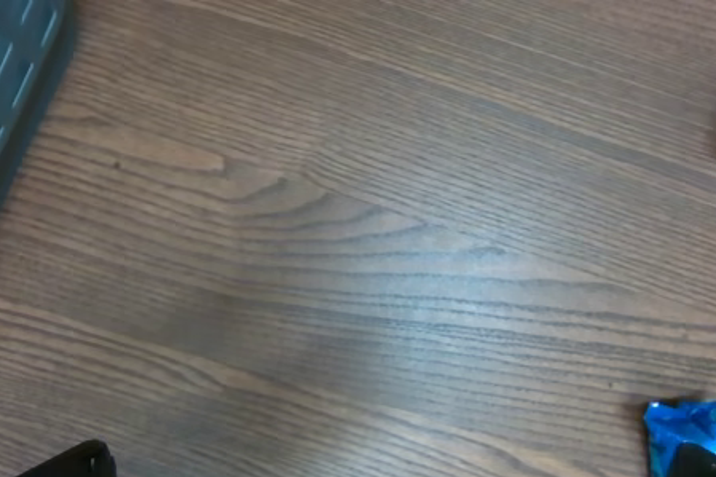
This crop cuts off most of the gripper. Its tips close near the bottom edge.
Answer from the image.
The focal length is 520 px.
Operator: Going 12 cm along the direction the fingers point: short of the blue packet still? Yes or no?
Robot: Yes.
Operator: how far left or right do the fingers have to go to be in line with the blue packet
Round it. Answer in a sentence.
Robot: The horizontal offset in the image from the tool tip to the blue packet is 20 cm right.
